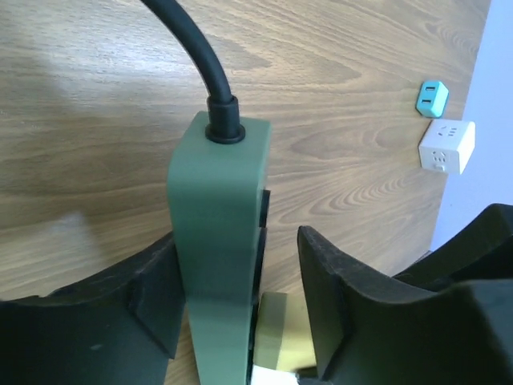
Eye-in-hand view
Query: Suppose two grippers wait at opposite side edges of the image. Which one, left or right, has the longer reach to the small teal block at column 434, row 95?
Result: Left
Query: Compared with the spot now at the image centre, does the white adapter at column 446, row 147 slip out of the picture earlier or later when the camera turns left?
Result: Earlier
